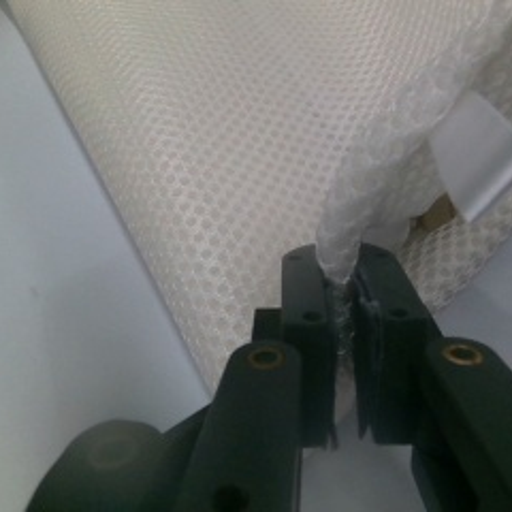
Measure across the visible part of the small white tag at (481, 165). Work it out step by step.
Physical size ≈ 1.6 cm
Opposite edges: (440, 124), (505, 189)
Size in pixels = sqrt((505 - 440)^2 + (189 - 124)^2) = 92 px
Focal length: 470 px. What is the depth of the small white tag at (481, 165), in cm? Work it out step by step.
Distance = focal length * physical size / size in pixels = 470 * 1.6 / 92 = 8.2 cm
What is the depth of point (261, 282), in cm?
13.3
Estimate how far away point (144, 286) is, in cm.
16.8
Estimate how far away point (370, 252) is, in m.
0.102
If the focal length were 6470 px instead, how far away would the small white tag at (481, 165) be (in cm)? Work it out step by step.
Distance = focal length * physical size / size in pixels = 6470 * 1.6 / 92 = 112.5 cm
